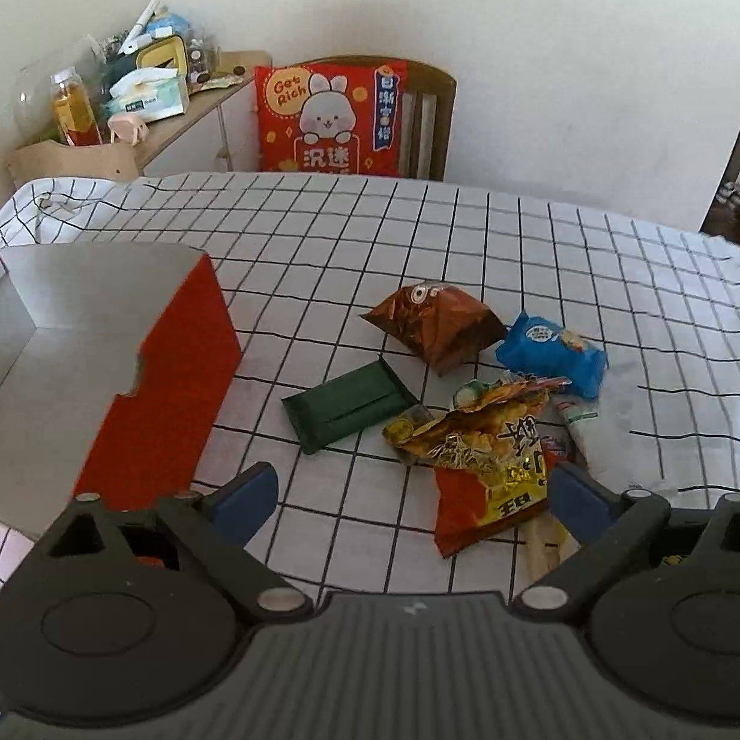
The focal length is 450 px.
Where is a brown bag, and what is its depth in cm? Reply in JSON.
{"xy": [433, 318], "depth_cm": 32.7}
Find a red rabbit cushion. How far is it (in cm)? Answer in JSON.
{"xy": [326, 118], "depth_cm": 90.6}
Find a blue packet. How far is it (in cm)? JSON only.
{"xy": [539, 348], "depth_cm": 32.3}
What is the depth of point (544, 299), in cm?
41.3
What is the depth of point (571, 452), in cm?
30.4
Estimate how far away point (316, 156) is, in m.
0.96
